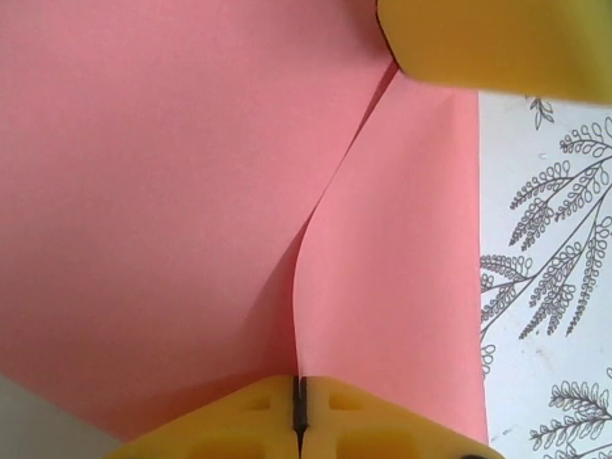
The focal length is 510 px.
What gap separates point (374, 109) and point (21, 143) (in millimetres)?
59

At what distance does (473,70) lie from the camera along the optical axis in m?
0.071

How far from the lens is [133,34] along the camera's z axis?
7.8 cm

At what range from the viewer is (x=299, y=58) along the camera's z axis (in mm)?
88

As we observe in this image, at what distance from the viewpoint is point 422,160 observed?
0.325 ft

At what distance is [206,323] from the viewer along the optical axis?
0.088m

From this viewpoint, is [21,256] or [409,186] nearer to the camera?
[21,256]

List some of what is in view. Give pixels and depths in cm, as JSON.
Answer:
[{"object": "paper", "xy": [129, 135], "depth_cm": 8.0}]

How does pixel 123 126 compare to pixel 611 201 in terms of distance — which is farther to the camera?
pixel 611 201

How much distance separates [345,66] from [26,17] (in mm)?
52

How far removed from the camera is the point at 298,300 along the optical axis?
0.093 m

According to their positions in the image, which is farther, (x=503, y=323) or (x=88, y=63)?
(x=503, y=323)

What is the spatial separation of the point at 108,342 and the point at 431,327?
6.2cm

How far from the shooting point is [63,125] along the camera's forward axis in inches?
2.98

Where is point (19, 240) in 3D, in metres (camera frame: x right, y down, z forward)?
(-0.043, 0.002, 0.075)

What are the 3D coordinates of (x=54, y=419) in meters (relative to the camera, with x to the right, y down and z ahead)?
(-0.041, 0.031, 0.082)

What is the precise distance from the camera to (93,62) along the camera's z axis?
77 mm

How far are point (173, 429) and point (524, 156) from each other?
88 millimetres
